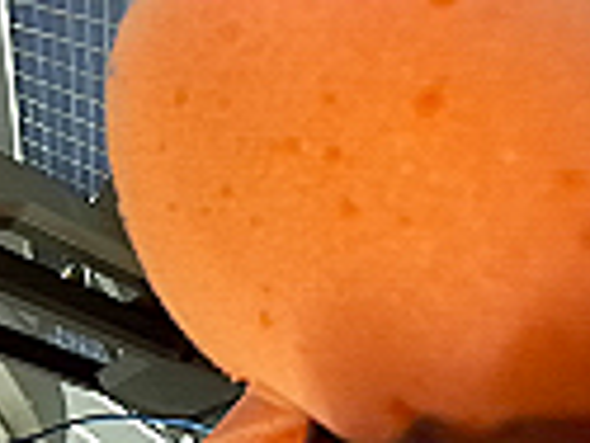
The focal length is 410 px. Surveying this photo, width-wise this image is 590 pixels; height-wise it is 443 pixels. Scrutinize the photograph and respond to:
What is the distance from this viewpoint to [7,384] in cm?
53.6

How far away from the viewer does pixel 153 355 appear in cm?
32.0

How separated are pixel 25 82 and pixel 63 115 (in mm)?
130

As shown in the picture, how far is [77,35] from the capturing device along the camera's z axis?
80.5 cm

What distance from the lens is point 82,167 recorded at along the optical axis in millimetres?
928

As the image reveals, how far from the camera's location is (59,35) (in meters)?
0.829

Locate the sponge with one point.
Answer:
[408, 214]

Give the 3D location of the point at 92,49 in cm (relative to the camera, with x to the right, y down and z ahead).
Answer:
(-39.3, -33.4, 79.8)

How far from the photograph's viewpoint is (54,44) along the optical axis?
2.774ft

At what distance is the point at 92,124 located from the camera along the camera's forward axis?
2.843 ft

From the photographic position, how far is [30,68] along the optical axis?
2.961 ft

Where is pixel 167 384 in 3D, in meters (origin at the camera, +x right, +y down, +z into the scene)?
(-0.107, 0.138, 0.346)
